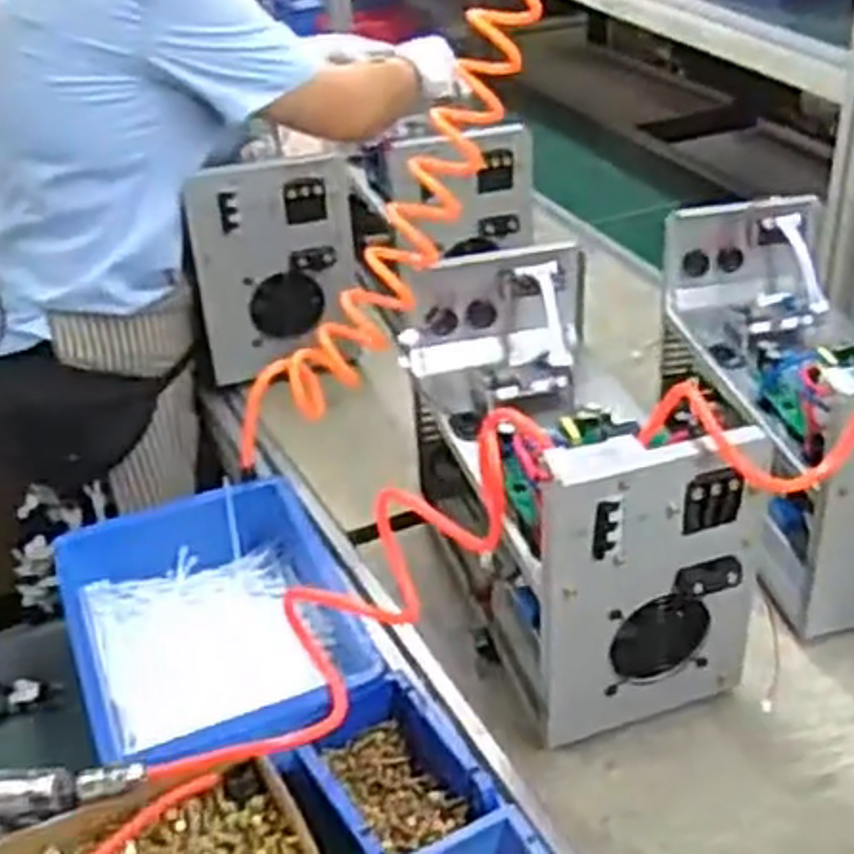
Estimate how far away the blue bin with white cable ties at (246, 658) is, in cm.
95.0
